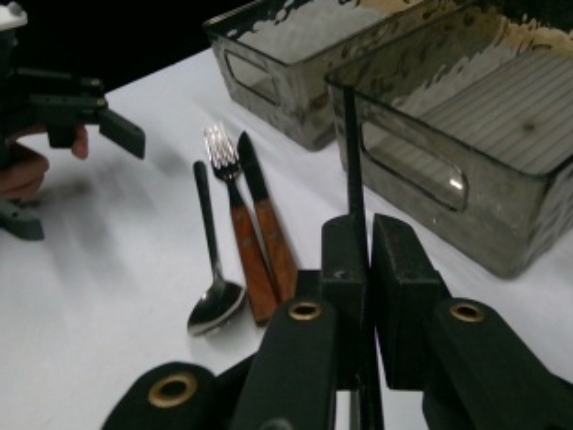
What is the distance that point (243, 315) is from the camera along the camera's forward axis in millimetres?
236

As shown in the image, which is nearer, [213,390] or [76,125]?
[213,390]

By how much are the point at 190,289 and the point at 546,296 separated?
207 mm

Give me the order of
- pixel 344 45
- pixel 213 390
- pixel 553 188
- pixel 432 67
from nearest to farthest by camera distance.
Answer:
1. pixel 213 390
2. pixel 553 188
3. pixel 344 45
4. pixel 432 67

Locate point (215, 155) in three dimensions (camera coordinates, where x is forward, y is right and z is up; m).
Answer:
(0.357, -0.061, 0.052)

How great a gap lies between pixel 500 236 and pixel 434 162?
10.5 cm

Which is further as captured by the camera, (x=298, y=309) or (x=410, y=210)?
(x=410, y=210)

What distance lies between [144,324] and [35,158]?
0.181 meters

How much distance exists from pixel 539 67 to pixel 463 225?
0.767 feet

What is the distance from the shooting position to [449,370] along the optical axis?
0.058 metres

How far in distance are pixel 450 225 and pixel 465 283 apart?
34 millimetres

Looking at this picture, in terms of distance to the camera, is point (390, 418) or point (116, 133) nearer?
point (390, 418)

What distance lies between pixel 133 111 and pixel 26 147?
0.141 metres

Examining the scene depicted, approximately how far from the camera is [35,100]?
296 millimetres

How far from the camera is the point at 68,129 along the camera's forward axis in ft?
1.040

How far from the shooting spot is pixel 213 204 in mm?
313

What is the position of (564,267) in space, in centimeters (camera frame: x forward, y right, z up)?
(20.5, 15.3, -2.9)

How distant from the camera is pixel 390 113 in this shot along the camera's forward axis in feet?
0.698

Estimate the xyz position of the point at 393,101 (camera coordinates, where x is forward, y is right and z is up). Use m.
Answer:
(0.304, 0.084, 0.088)

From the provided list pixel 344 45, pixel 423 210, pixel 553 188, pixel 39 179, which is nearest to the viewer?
pixel 553 188

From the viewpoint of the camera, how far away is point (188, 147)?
14.96 inches

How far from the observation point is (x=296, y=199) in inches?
11.60

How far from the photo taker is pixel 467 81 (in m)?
0.340
